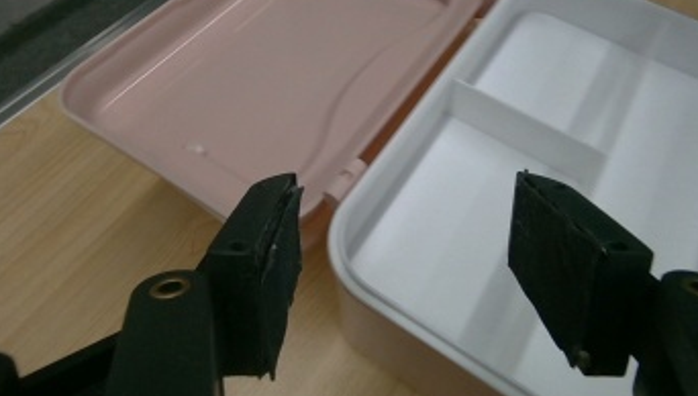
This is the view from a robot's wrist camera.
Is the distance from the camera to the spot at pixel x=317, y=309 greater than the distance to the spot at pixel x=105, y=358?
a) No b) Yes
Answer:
b
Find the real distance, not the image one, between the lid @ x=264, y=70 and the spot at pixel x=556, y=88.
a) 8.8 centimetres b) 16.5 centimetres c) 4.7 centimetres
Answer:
b
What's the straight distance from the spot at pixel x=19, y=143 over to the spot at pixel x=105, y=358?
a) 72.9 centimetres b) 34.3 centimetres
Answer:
b
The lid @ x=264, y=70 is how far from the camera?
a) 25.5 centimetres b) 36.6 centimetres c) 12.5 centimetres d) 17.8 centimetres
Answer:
a
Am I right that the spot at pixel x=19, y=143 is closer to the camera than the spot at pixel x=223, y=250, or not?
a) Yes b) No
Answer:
b
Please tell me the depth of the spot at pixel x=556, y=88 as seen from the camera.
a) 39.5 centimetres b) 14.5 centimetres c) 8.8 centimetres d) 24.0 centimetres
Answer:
d
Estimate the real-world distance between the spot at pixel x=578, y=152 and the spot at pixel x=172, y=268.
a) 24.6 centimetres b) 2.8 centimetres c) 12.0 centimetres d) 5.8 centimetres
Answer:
a
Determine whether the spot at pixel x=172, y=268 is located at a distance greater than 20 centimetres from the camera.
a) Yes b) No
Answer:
a
